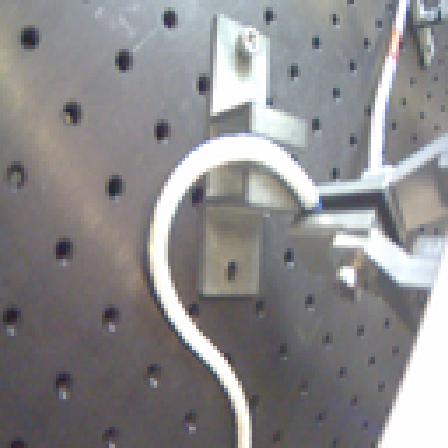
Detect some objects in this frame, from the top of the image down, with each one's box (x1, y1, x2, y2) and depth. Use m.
white cable: [368, 0, 410, 172]; 0.217 m
silver metal bracket: [410, 0, 434, 66]; 0.271 m
silver metal bracket: [200, 14, 308, 298]; 0.153 m
metal screw: [238, 28, 262, 60]; 0.153 m
white cable: [147, 133, 318, 448]; 0.120 m

